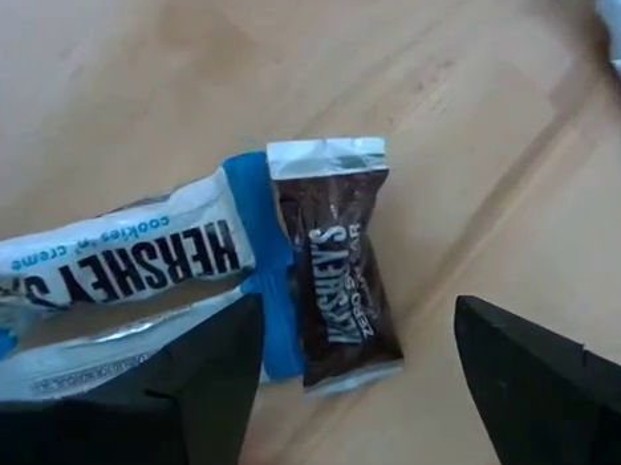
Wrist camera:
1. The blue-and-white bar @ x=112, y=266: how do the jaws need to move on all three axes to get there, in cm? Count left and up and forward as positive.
[+6.4, +1.1, +0.4]
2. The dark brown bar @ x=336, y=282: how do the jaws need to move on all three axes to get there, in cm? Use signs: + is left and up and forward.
[+0.6, +0.5, +0.7]
